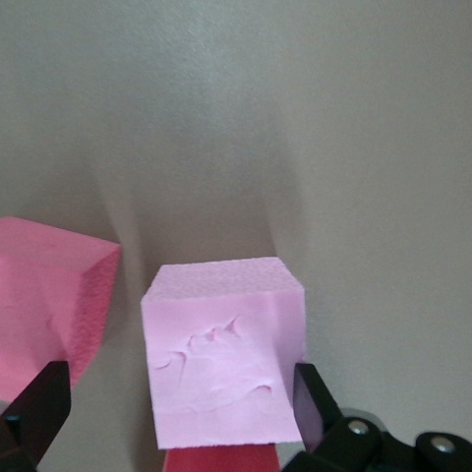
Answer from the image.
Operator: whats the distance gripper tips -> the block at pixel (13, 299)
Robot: 0.08 metres
